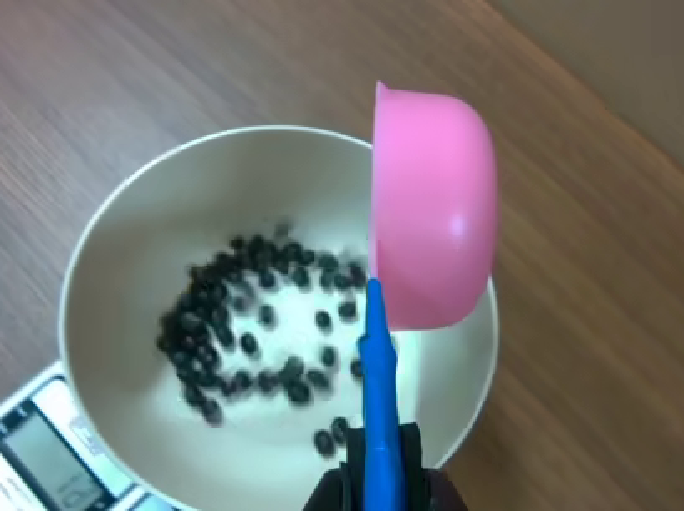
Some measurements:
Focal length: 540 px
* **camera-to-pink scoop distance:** 5.2 in
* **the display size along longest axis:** 2.0 in
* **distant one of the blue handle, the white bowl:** The white bowl
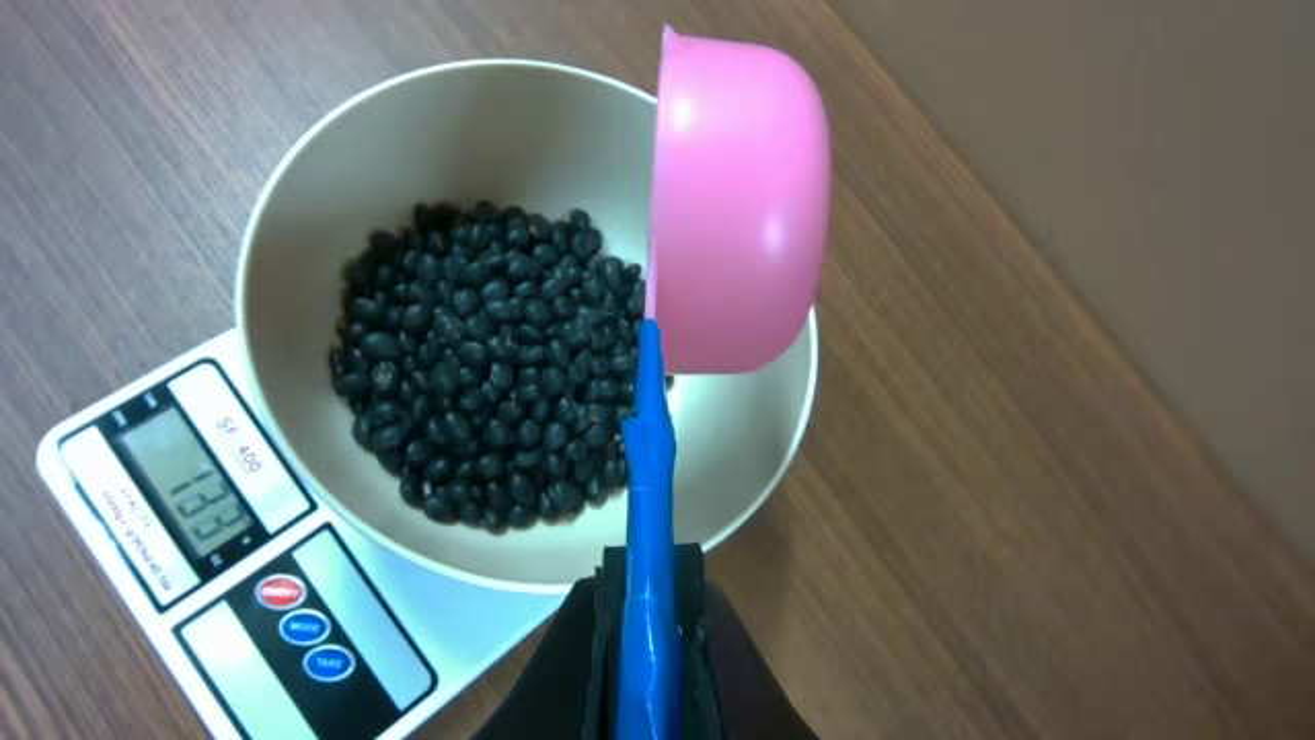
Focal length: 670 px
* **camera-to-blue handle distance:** 2.8 in
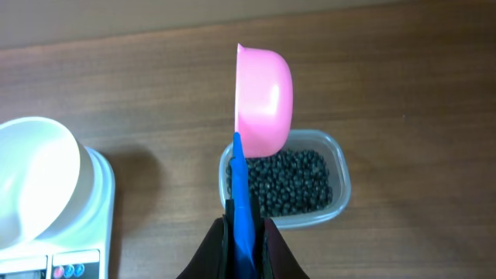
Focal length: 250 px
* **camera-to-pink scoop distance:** 5.1 in
